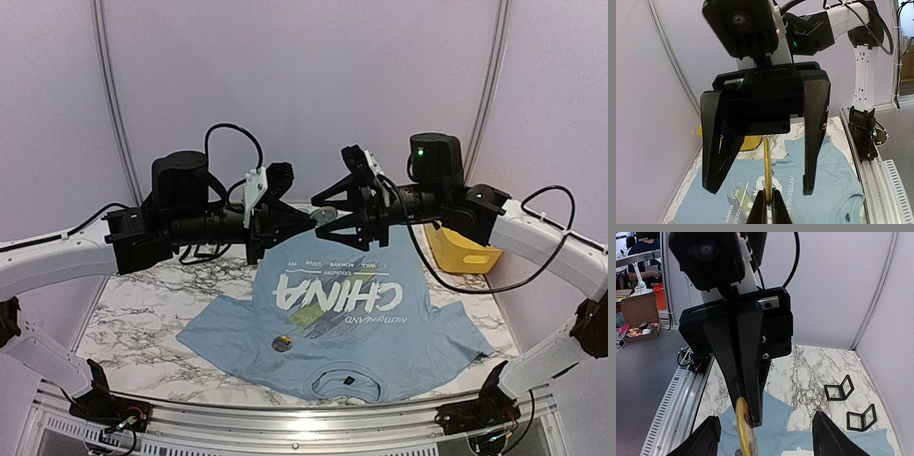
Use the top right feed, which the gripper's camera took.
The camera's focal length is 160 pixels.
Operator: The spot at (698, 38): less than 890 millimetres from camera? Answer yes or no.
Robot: Yes.
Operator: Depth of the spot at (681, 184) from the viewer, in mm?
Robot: Approximately 590 millimetres.
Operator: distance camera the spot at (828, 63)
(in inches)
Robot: Roughly 23.4 inches.
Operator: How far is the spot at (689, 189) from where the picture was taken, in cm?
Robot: That's 55.3 centimetres.
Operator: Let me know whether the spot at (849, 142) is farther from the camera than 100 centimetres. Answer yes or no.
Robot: No.
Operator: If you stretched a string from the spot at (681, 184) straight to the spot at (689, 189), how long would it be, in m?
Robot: Straight line: 0.074 metres.
